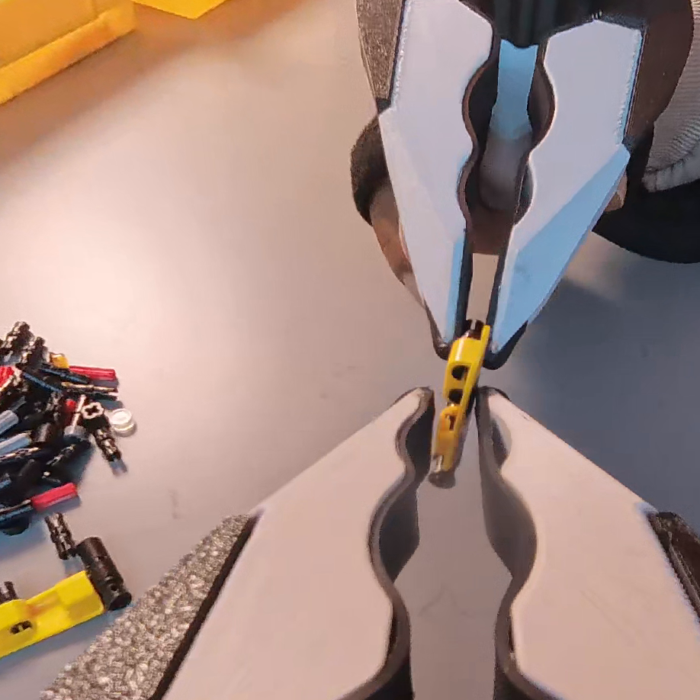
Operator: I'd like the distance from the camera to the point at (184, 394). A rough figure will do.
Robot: Estimated at 25 centimetres.
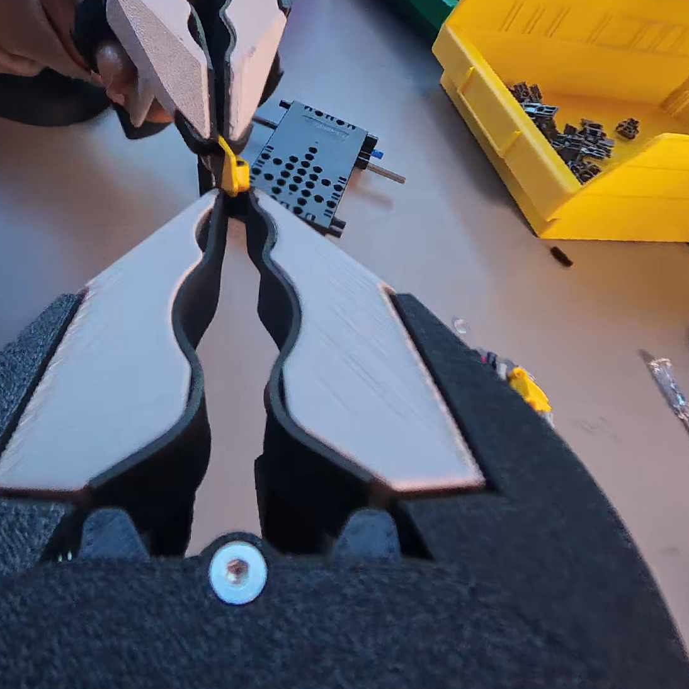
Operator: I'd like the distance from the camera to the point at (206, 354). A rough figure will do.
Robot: Estimated at 24 centimetres.
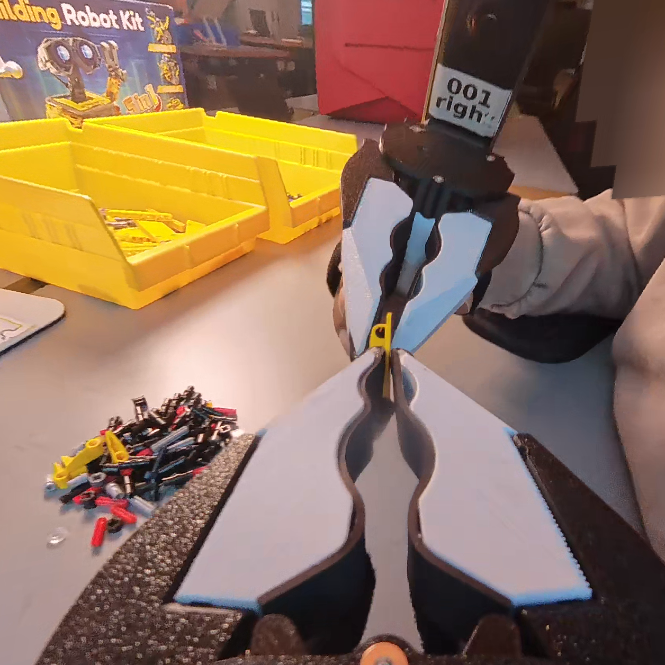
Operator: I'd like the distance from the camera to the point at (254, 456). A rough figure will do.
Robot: Estimated at 9 centimetres.
